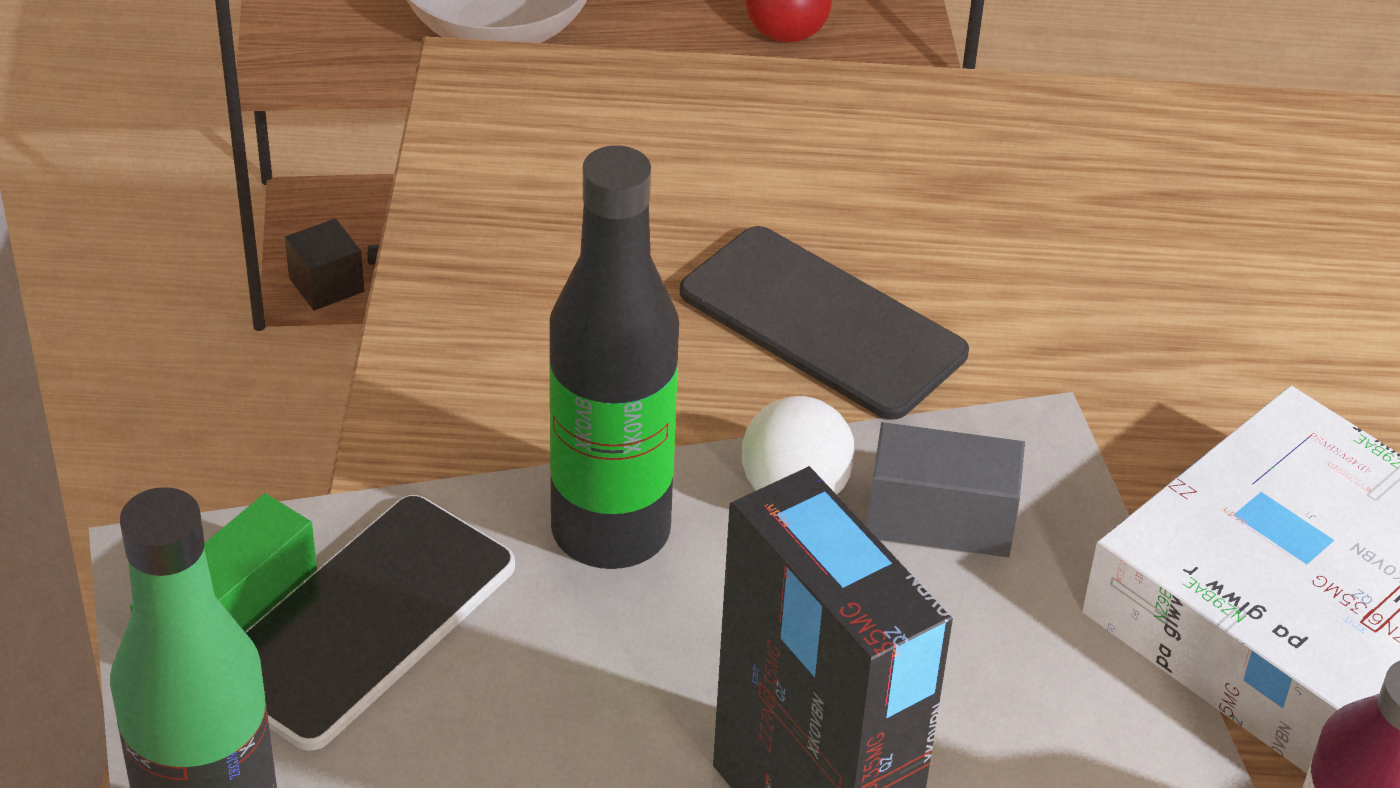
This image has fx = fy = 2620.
### What's the depth of the ball at [798, 443] in this frame? Round it.
1.3 meters.

### What's the depth of pixel [1024, 57] in this frame? Round it.
2.8 meters.

### What's the depth of the phone at [371, 616] in this frame? Round it.
1.2 meters.

### What's the depth of pixel [615, 45] in this frame? Round it.
2.4 meters.

